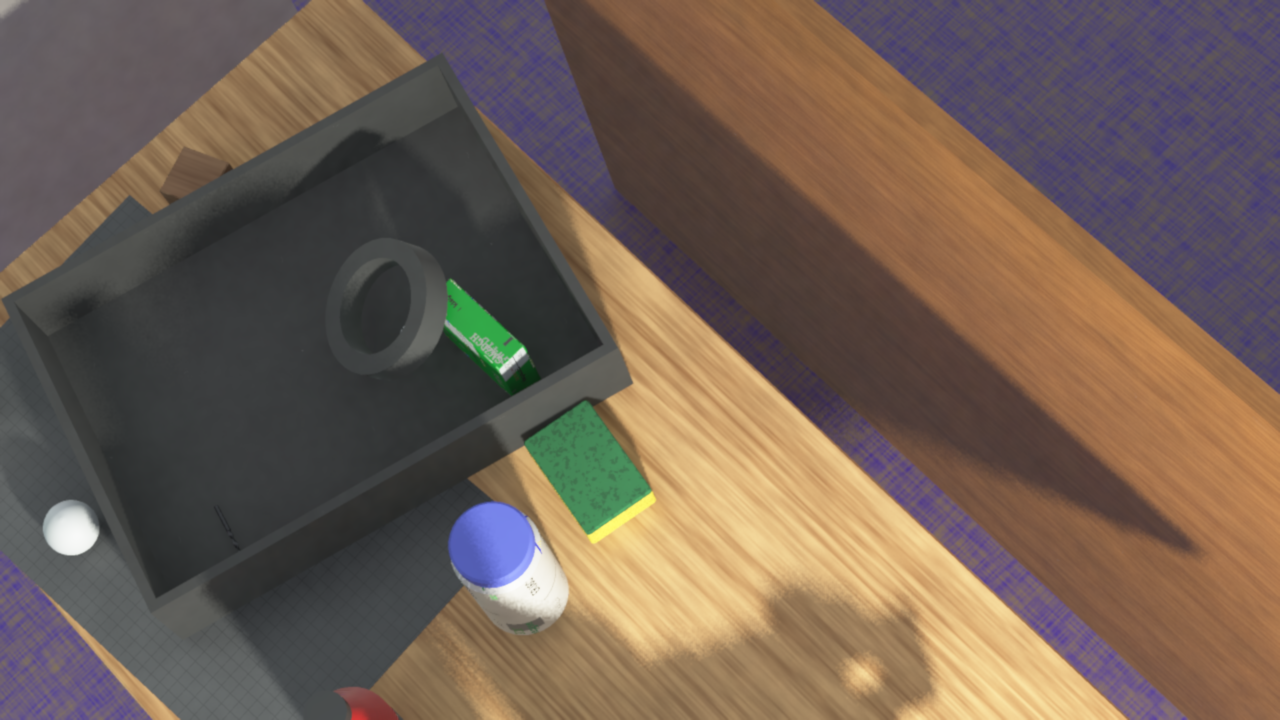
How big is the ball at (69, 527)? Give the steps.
Physical span ≈ 4.2 cm
Endpoints: (43, 527), (98, 527)
Span in pixels = 98 - 43 = 55 px
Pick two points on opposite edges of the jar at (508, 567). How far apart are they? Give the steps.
Physical span ≈ 6.4 cm
Endpoints: (472, 595), (544, 541)
Span in pixels = √((544 - 472)² + (595 - 541)²) = 90 px
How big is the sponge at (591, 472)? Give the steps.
Physical span ≈ 9.6 cm
Endpoints: (555, 421), (625, 521)
Span in pixels = √((625 - 555)² + (521 - 421)²) = 122 px
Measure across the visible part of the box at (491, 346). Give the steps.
Physical span ≈ 9.0 cm
Endpoints: (448, 306), (531, 384)
Span in pixels = √((531 - 448)² + (384 - 306)²) = 114 px
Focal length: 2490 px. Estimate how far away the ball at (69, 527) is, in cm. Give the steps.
Distance from the camera = focal length × physical span / span in pixels = 2490 × 4.2 / 55 = 190.1 cm
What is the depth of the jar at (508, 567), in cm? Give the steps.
Distance from the camera = focal length × physical span / span in pixels = 2490 × 6.4 / 90 = 177.1 cm
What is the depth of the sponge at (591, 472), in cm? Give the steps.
Distance from the camera = focal length × physical span / span in pixels = 2490 × 9.6 / 122 = 195.9 cm
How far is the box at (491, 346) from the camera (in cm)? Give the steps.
Distance from the camera = focal length × physical span / span in pixels = 2490 × 9.0 / 114 = 196.6 cm
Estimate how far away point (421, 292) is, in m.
1.885
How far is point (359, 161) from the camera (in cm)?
204.6
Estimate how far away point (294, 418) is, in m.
1.970
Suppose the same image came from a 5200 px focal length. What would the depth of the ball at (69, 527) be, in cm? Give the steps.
Distance from the camera = focal length × physical span / span in pixels = 5200 × 4.2 / 55 = 397.1 cm
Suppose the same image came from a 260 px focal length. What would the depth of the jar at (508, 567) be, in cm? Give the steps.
Distance from the camera = focal length × physical span / span in pixels = 260 × 6.4 / 90 = 18.5 cm
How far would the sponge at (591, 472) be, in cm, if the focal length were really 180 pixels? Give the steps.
Distance from the camera = focal length × physical span / span in pixels = 180 × 9.6 / 122 = 14.2 cm
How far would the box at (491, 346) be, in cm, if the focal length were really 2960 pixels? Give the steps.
Distance from the camera = focal length × physical span / span in pixels = 2960 × 9.0 / 114 = 233.7 cm
